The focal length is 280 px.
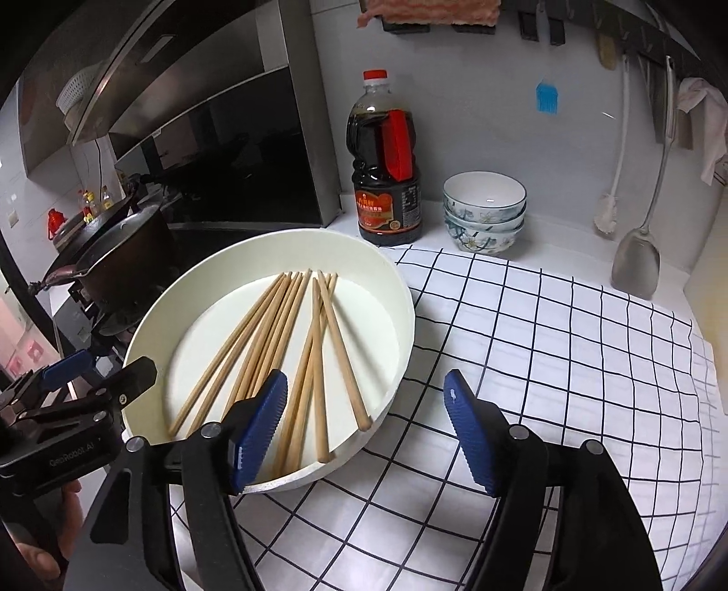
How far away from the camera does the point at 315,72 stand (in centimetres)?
32.3

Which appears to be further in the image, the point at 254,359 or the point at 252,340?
the point at 252,340

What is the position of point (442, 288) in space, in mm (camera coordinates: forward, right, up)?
(327, 91, 26)

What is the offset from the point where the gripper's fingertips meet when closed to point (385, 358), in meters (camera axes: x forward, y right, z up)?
(0.117, 0.016, -0.006)

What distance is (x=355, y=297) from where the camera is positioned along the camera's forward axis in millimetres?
303

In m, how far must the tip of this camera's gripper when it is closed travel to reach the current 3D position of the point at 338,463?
0.069

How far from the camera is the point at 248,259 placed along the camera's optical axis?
32.8 cm

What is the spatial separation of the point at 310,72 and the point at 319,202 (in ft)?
0.753

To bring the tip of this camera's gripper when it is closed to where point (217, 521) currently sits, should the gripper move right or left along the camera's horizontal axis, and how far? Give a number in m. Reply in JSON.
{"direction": "left", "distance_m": 0.034}

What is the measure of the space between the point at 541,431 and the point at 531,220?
1.078 ft

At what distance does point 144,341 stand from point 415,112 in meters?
0.475

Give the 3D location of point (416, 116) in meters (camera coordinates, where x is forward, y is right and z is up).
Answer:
(0.347, 0.078, 0.297)

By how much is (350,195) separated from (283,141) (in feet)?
0.544

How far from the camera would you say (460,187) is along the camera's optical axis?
341 mm

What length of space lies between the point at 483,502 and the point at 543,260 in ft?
1.128

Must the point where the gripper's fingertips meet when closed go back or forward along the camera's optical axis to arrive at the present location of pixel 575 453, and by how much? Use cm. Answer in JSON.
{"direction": "back", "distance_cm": 6.6}

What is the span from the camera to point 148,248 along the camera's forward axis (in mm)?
299

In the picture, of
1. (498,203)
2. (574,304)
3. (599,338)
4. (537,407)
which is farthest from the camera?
(498,203)

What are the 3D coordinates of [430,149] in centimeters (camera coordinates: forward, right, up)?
(37.9, 10.1, 25.3)

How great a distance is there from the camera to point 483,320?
28.8 centimetres

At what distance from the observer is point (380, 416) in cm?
15.8

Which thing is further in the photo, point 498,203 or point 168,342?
point 498,203

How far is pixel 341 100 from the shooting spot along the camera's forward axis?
0.366 metres

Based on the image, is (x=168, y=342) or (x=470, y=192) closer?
(x=168, y=342)

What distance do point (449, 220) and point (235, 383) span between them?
31.6 cm

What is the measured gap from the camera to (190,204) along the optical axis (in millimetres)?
582

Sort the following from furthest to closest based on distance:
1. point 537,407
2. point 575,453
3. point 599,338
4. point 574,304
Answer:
1. point 574,304
2. point 599,338
3. point 537,407
4. point 575,453
